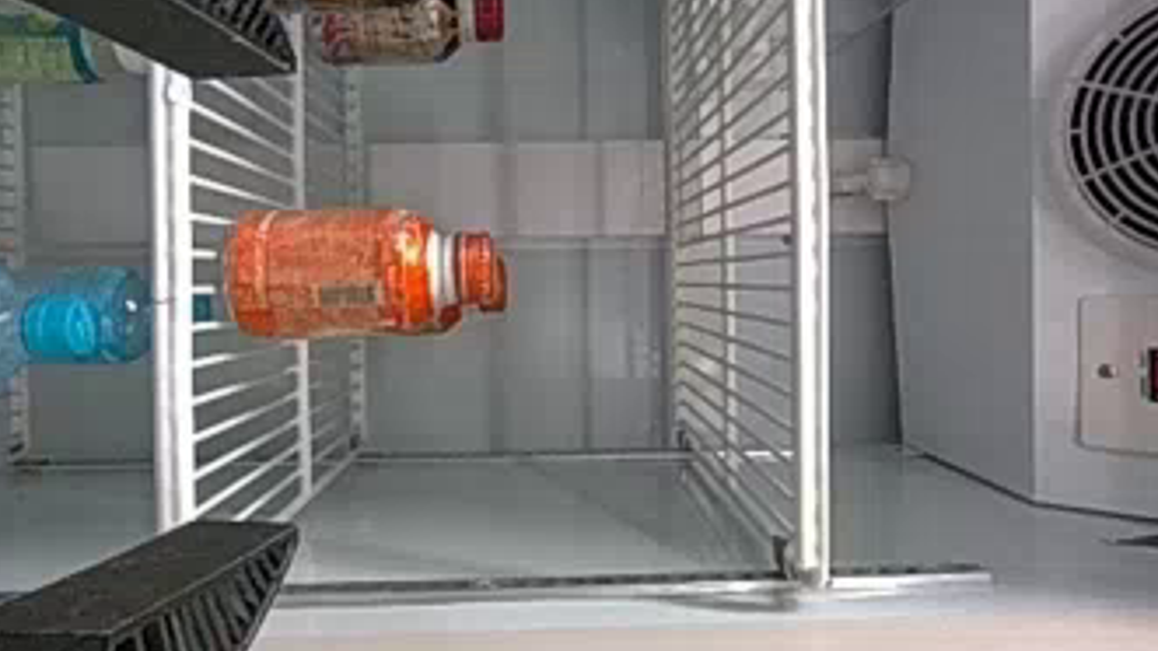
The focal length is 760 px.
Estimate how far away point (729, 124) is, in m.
0.49
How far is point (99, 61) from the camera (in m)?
0.50
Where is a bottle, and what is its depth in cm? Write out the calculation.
Position in the image: (418, 33)
Edges: (322, 55), (501, 6)
Apparent size = sqrt((501 - 322)^2 + (55 - 6)^2) = 186 px
True size ≈ 12.7 cm
Distance from the camera = focal length * true size / apparent size = 760 * 12.7 / 186 = 51.9 cm
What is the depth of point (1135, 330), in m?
0.46
